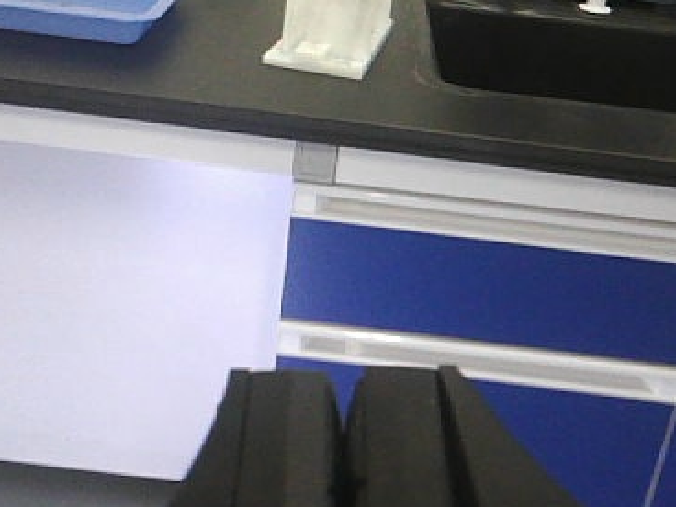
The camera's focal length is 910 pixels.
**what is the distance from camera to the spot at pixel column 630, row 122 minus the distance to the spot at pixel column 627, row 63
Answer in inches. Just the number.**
-15.7

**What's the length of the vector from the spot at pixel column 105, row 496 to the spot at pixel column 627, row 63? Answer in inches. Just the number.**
38.8

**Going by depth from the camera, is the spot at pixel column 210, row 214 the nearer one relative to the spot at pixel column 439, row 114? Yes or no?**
No

